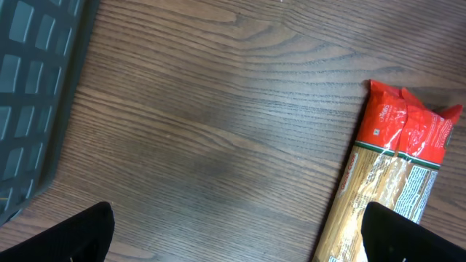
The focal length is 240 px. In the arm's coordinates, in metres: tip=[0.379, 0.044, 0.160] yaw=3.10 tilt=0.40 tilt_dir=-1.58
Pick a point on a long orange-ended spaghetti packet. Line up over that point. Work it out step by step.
Long orange-ended spaghetti packet: pixel (397, 155)
Going straight down, the gripper lands at: (234, 153)
Offset right in the picture: about 0.156 m
Offset up in the picture: about 0.004 m
Picture right, in the arm's axes = (cos(yaw), sin(yaw)) = (cos(3.10), sin(3.10)) = (-0.999, 0.042)
Picture up, in the arm's axes = (-sin(yaw), cos(yaw)) = (-0.042, -0.999)
Move = offset right * picture right + offset up * picture up = 0.156 * (-0.999, 0.042) + 0.004 * (-0.042, -0.999) = (-0.156, 0.003) m
Target = tip + move = (0.379, 0.044) + (-0.156, 0.003) = (0.223, 0.047) m
Length of the move = sqrt((-0.156)^2 + 0.003^2) = 0.156 m
Lined up already (within 0.02 m)? 0.156 >= 0.02, so no
